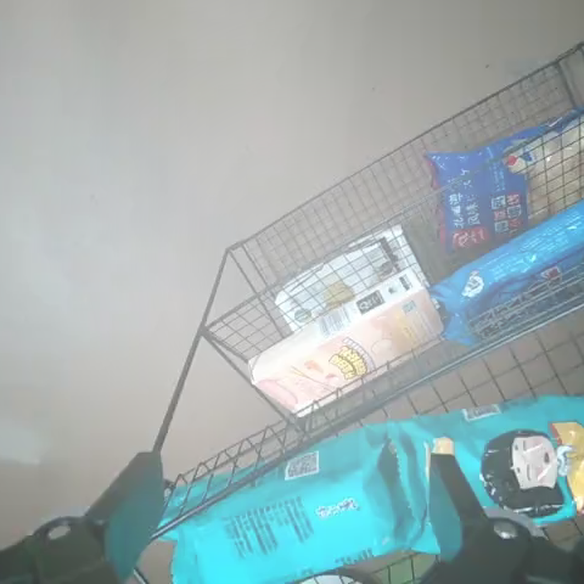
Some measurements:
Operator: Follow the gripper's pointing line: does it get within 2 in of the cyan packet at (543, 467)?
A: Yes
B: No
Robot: B
